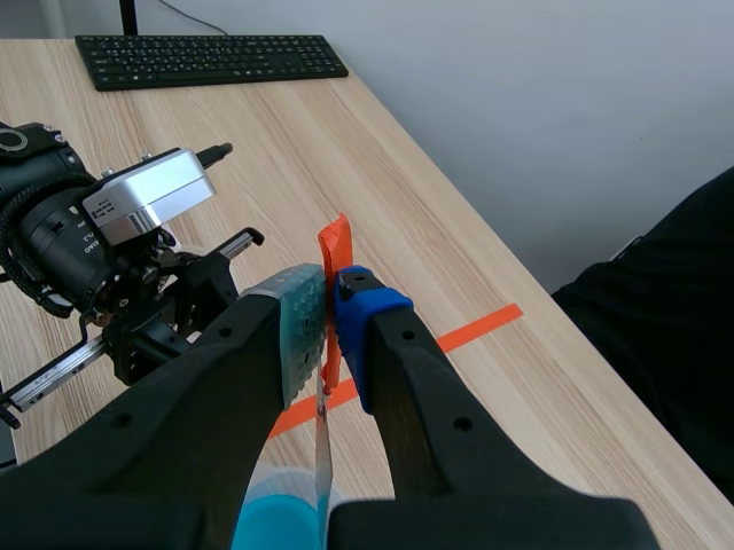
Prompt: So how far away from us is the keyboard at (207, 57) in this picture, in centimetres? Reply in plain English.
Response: The keyboard at (207, 57) has a depth from the camera of 70.2 centimetres.

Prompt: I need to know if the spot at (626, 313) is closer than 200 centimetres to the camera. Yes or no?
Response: Yes

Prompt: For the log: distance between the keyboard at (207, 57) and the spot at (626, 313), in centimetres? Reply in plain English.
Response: distance from the keyboard at (207, 57) to the spot at (626, 313) is roughly 81.4 centimetres

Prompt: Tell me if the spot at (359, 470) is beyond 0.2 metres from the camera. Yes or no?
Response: Yes

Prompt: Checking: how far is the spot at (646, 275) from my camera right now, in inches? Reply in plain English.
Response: Measured from the camera, the spot at (646, 275) is 30.3 inches away.

